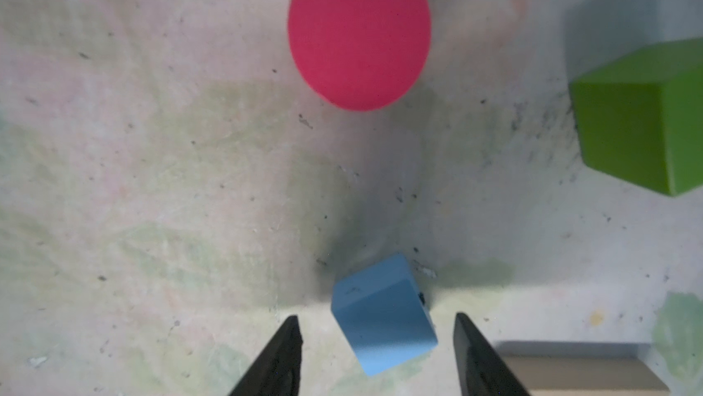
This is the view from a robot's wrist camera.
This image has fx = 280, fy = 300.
the block @ 381,315 breadth ... 29 mm
